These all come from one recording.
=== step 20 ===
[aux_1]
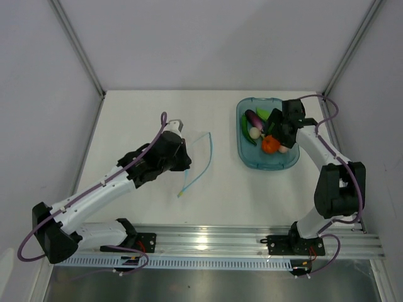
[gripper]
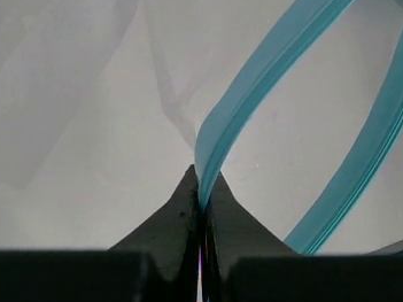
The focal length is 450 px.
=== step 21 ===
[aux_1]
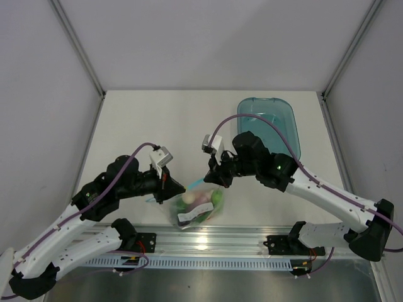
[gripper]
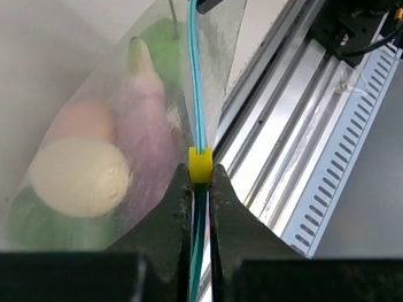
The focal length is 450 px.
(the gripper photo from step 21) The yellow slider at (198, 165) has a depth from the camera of 144 millimetres.
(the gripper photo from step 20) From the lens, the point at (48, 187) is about 315 millimetres away.
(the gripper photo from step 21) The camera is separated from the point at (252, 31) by 469 millimetres.
